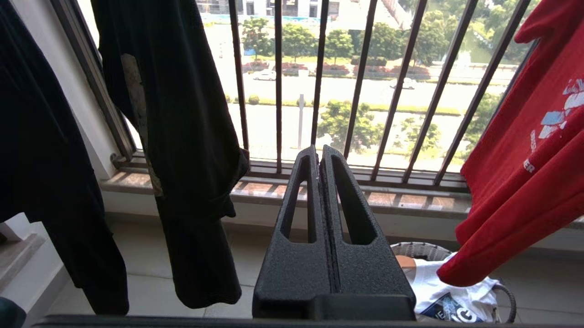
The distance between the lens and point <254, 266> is 49.0 in.
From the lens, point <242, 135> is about 44.4 in away.
